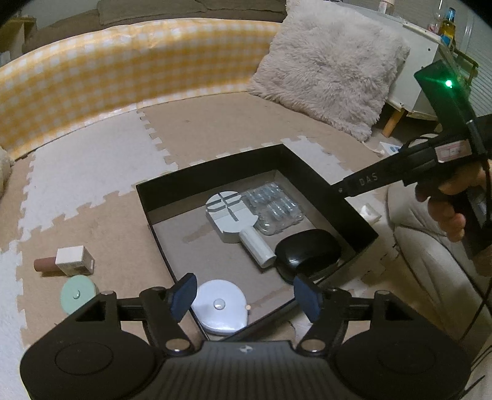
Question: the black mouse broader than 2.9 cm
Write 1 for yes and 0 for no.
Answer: 1

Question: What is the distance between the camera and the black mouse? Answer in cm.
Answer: It's about 23.8 cm away.

